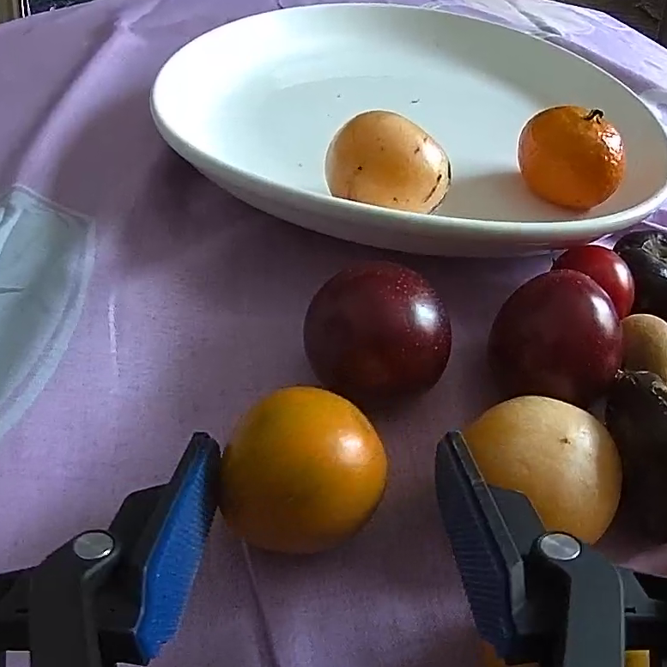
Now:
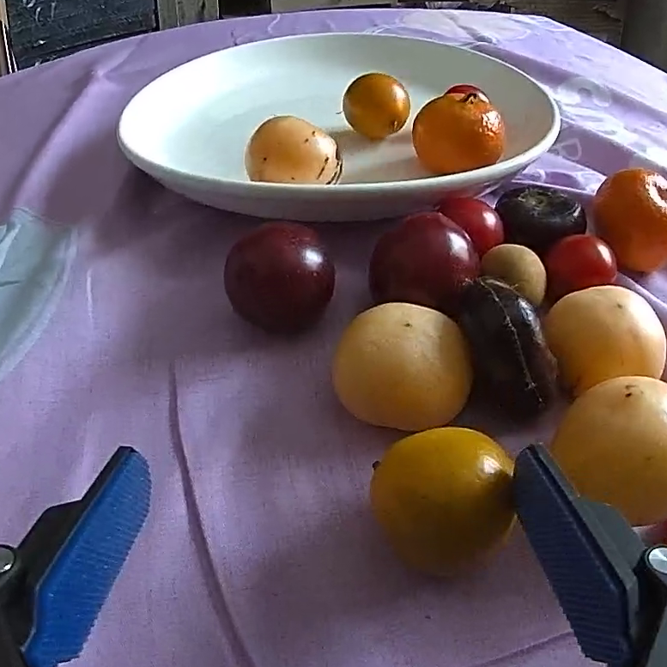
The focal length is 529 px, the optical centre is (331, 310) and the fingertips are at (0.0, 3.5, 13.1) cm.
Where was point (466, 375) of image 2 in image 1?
[616, 499]
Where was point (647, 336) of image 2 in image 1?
out of view
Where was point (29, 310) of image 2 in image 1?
[33, 344]
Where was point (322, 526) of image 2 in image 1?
out of view
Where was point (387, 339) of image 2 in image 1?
[541, 460]
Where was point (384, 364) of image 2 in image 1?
[535, 492]
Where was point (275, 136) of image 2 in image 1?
[376, 139]
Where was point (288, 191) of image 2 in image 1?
[389, 218]
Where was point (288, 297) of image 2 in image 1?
[393, 365]
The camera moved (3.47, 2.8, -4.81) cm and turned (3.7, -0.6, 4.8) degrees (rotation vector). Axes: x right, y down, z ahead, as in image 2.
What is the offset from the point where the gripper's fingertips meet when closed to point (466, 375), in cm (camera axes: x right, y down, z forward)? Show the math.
Same point in image 1: (616, 499)
Lens distortion: too large to triangulate
Depth ≈ 15.4 cm
Right of the camera = (x − centre x) × depth / focal length = (466 − 331) × 15.4 / 529 = 3.9 cm
Down from the camera = (y − centre y) × depth / focal length = (375 − 310) × 15.4 / 529 = 1.9 cm
From the fingertips = (right, down, depth) − fingertips = (3.9, 1.9, 15.4) − (0.0, 3.5, 13.1) = (3.9, -1.6, 2.3) cm
If I closed now, would that point be between the fingertips? no
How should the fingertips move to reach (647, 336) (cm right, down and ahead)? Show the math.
Same point in image 1: out of view, so can't triangulate
Depth ≈ 15.3 cm
Right of the camera ≈ 10.5 cm
Down from the camera ≈ 0.9 cm
From the fingertips = (right, down, depth) − fingertips = (10.5, 0.9, 15.3) − (0.0, 3.5, 13.1) = (10.5, -2.6, 2.2) cm
If I closed now, would that point be between the fingertips? no
